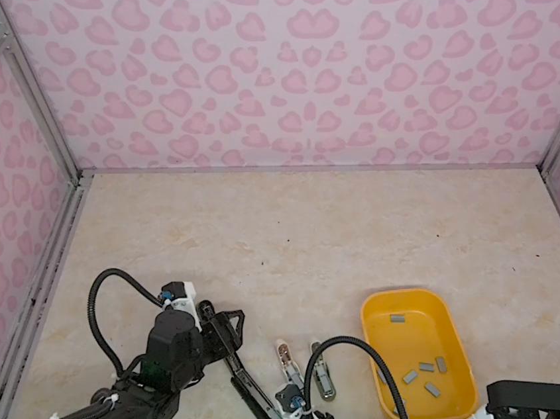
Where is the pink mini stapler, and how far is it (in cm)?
(281, 346), 86.9 cm
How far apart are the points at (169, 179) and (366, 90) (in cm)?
52.1
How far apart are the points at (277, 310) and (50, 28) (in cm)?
71.8
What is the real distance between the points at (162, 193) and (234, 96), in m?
0.295
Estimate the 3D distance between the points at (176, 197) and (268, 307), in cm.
37.6
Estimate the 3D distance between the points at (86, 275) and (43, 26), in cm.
50.8
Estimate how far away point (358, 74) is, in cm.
107.4
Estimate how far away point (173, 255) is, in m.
1.078
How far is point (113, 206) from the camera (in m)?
1.178
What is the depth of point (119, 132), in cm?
118.0
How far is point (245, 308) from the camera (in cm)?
99.5
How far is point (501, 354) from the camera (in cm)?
92.9
